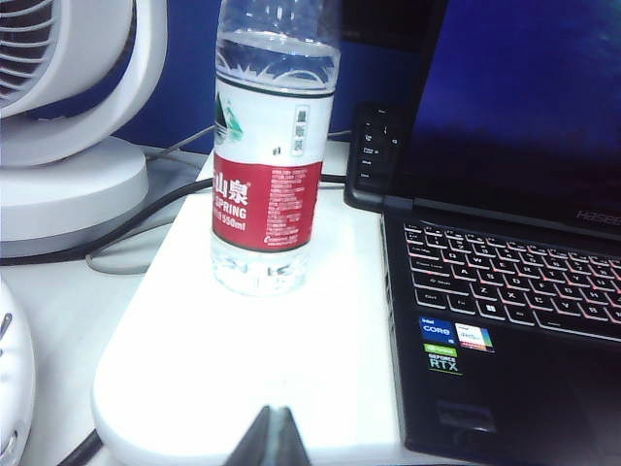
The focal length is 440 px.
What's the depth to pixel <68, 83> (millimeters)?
324 millimetres.
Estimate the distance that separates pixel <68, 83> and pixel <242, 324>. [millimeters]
227 millimetres.
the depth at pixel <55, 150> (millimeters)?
369 millimetres.
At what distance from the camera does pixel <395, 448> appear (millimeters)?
188 millimetres.
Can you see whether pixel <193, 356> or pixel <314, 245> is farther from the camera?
Pixel <314, 245>.
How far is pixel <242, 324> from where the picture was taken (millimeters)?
246 millimetres.
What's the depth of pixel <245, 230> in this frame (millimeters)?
250 millimetres.
